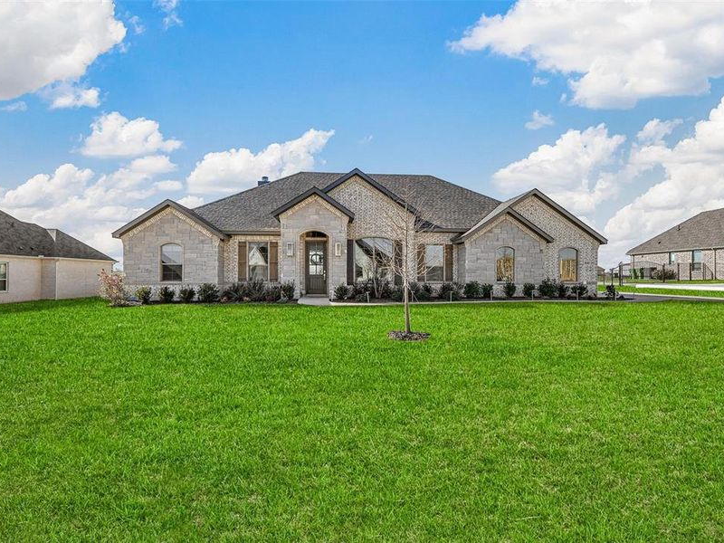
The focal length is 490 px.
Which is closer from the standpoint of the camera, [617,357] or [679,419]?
[679,419]

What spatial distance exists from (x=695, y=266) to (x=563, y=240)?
91.9 ft

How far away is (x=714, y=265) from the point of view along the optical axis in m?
42.1

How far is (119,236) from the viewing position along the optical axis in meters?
21.8

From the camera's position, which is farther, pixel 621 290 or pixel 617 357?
pixel 621 290

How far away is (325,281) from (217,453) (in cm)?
1776

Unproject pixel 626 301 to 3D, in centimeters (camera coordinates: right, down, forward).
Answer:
(1117, 128, 2065)

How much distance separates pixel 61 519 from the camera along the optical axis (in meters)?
4.54

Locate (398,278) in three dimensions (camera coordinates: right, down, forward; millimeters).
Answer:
(1786, 329, 23799)

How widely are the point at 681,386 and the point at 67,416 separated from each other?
32.1 feet

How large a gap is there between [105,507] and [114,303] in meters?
16.6

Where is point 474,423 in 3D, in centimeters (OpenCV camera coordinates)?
(152, 206, 661)

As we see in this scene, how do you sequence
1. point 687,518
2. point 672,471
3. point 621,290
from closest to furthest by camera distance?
point 687,518 < point 672,471 < point 621,290

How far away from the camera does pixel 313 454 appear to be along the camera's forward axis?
5702 millimetres

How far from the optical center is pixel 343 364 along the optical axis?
9489 mm

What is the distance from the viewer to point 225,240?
894 inches

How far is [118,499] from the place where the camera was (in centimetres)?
488

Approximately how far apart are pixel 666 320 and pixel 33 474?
15309mm

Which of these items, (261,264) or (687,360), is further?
(261,264)

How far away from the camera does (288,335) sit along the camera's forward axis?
12.1m

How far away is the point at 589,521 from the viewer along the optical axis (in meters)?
4.47

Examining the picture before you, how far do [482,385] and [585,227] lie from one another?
18690 millimetres

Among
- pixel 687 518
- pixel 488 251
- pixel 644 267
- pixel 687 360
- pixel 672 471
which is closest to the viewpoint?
pixel 687 518
